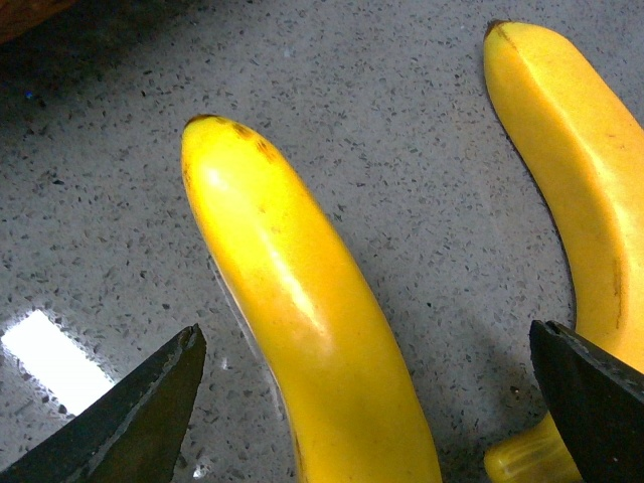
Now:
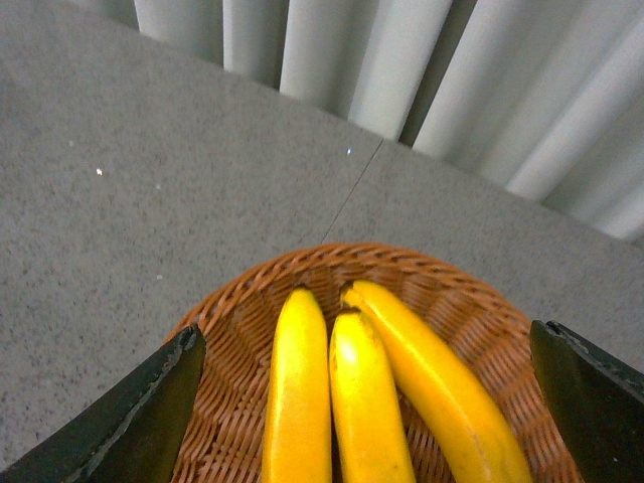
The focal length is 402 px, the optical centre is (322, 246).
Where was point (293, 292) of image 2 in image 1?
out of view
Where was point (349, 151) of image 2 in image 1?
out of view
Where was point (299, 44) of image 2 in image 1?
out of view
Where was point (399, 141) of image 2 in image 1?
out of view
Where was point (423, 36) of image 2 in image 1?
out of view
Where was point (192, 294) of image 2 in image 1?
out of view
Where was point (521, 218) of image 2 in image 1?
out of view
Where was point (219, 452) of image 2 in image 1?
out of view
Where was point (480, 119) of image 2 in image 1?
out of view
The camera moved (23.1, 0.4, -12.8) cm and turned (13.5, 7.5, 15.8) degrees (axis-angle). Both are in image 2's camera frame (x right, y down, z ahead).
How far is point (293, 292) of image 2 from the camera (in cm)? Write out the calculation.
Same point in image 1: out of view, so can't triangulate
Estimated depth ~ 26.3 cm
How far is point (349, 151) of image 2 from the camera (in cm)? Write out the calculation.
Same point in image 1: out of view, so can't triangulate
Estimated depth ~ 43.7 cm
